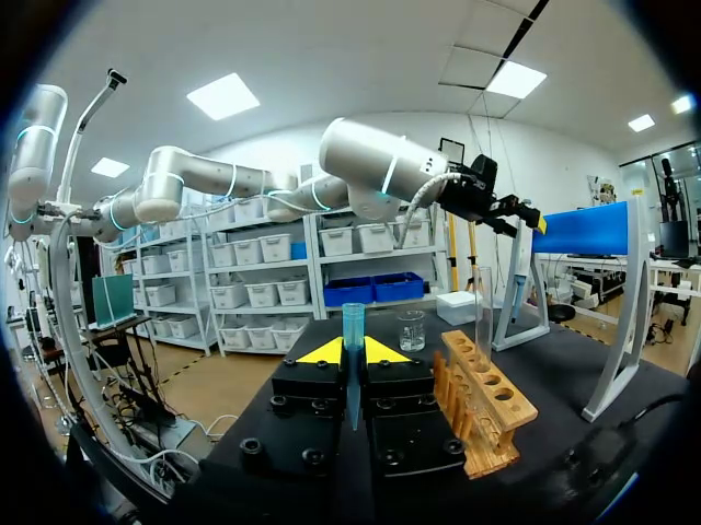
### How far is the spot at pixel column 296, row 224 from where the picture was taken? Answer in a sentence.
It's 2.4 metres away.

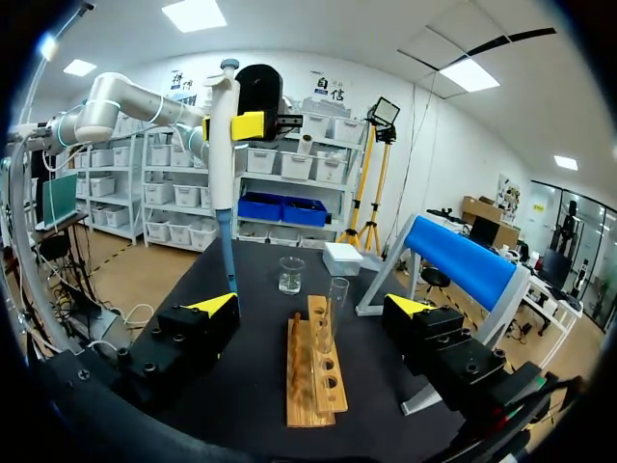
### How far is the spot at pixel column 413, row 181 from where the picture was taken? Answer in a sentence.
It's 2.5 metres away.

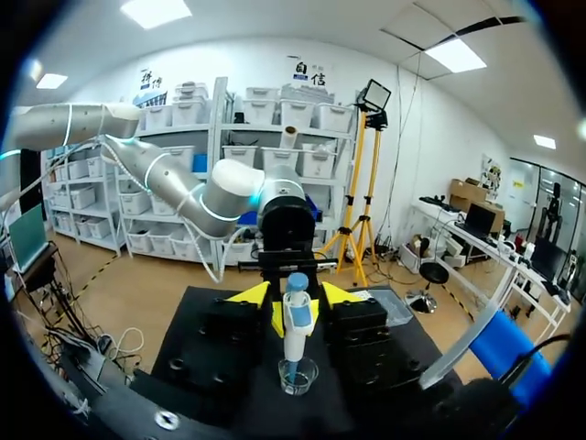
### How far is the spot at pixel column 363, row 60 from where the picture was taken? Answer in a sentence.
It's 1.7 metres away.

